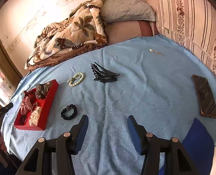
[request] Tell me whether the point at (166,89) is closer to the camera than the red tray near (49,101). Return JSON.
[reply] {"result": true}
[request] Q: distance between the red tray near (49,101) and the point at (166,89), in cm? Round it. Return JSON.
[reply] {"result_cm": 41}
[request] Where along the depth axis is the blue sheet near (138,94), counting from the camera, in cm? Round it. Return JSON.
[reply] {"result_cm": 24}
